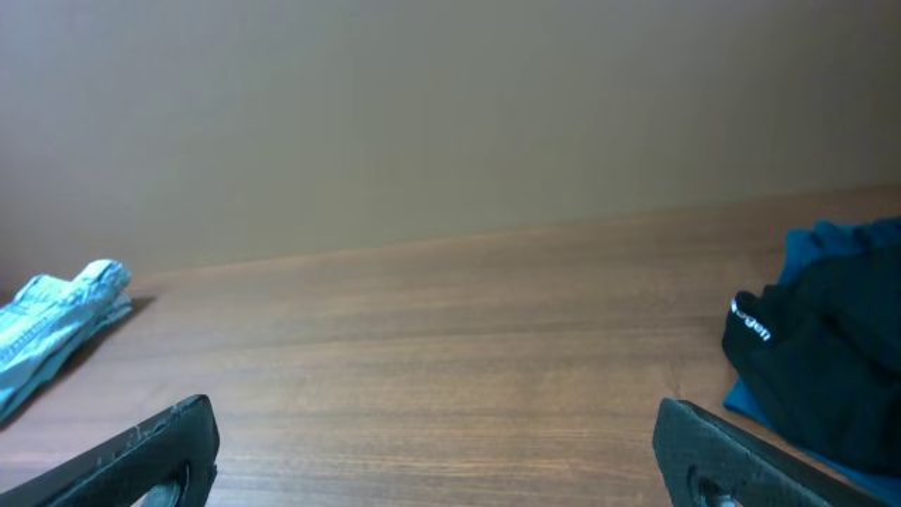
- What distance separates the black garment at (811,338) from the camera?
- 29.2 centimeters
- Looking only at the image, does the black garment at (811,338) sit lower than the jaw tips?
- no
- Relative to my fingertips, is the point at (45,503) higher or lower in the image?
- lower
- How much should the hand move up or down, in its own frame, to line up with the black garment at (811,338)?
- 10.1 centimeters down
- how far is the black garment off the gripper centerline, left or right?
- 23.4 centimeters to the right
